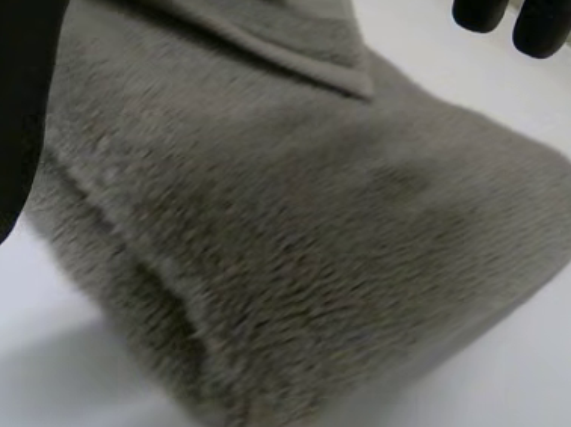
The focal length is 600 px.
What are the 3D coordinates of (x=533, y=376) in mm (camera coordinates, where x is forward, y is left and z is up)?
(234, -98, -64)

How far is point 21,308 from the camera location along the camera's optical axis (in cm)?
19.1

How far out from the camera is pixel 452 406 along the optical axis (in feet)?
0.694

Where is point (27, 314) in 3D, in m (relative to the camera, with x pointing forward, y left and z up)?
(0.190, 0.080, -0.032)

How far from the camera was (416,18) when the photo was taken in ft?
1.654

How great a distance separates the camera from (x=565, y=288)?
0.283 meters

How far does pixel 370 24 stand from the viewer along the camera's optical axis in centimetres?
45.6

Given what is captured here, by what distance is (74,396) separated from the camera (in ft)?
0.580

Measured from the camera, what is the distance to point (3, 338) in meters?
0.183

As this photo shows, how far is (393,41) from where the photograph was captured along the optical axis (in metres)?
0.447

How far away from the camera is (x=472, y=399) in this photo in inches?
8.54

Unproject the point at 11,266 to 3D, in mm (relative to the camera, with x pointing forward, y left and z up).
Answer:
(201, 91, -17)
